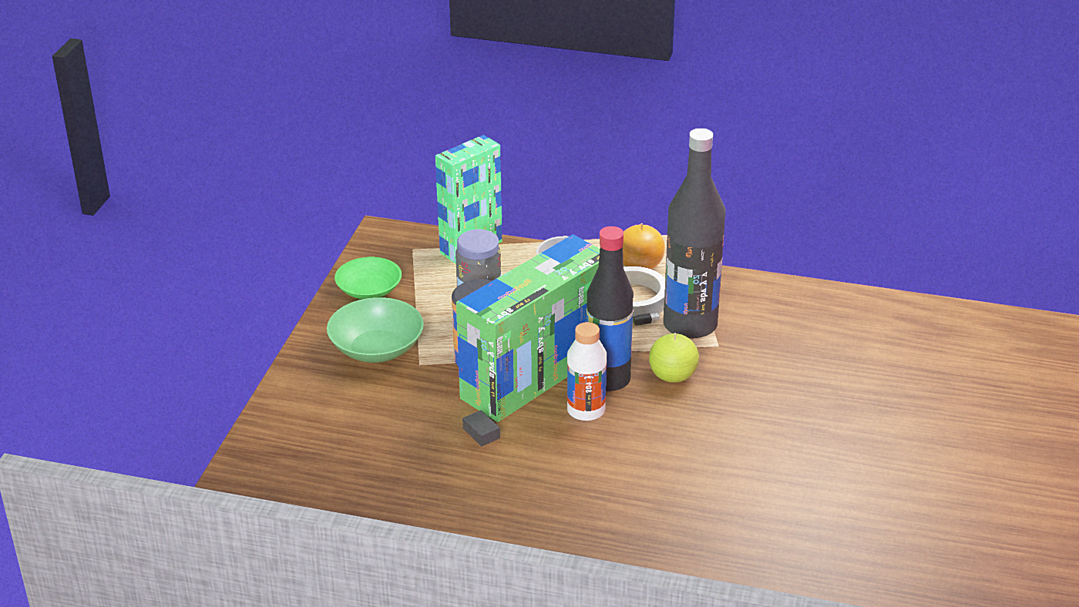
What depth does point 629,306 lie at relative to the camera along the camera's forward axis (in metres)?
2.19

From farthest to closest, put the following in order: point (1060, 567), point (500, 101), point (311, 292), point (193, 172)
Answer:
point (500, 101) > point (193, 172) > point (311, 292) > point (1060, 567)

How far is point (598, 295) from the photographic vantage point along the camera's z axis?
7.133ft

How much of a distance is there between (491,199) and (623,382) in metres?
0.39

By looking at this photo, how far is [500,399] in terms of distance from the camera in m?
2.18

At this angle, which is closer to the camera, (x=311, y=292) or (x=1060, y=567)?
(x=1060, y=567)

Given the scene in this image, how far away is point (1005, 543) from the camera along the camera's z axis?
6.619ft

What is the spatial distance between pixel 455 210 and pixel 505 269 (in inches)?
4.60

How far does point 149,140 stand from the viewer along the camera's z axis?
15.216 feet

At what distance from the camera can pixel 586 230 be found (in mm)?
4267

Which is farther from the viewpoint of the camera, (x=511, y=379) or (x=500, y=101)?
(x=500, y=101)

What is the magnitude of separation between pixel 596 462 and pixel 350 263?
536 mm

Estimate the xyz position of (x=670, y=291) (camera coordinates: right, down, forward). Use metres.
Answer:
(0.179, -0.016, 2.318)

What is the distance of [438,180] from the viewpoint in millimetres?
2438

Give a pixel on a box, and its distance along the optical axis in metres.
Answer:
[468, 192], 2.441 metres

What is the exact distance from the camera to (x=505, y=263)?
8.180 feet

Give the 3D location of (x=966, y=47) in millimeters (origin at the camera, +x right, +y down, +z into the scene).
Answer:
(1265, -760, 5057)

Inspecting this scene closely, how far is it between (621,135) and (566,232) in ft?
1.65
